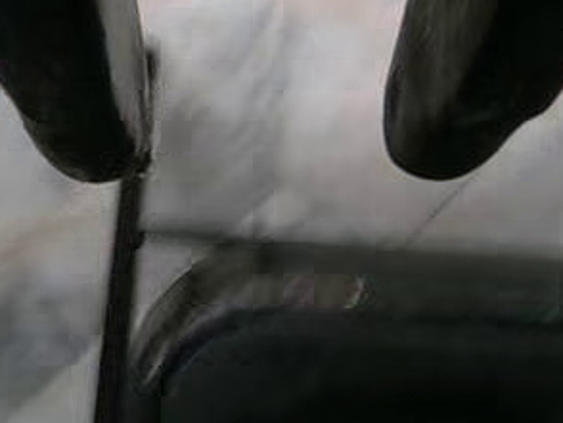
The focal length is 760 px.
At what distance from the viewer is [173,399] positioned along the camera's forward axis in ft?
0.80

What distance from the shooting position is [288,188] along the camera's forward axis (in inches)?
27.49

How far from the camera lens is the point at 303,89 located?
2.207 feet

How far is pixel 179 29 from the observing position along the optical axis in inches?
25.31

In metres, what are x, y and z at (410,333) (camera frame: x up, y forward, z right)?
(-0.039, 0.248, 0.041)

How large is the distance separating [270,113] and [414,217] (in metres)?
0.17

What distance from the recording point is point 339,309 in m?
0.24

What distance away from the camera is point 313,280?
245 mm

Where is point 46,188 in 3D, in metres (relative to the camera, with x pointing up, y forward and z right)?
(0.020, 0.674, -0.208)

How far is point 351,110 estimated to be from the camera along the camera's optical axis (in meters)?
0.68

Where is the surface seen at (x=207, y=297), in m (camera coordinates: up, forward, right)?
(-0.027, 0.242, -0.023)

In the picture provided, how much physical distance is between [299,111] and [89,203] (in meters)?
0.20

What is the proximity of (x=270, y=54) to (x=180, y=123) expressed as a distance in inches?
3.82

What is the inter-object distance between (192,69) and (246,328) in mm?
447

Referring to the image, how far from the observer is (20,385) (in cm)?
77.4

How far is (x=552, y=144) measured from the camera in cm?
71.4
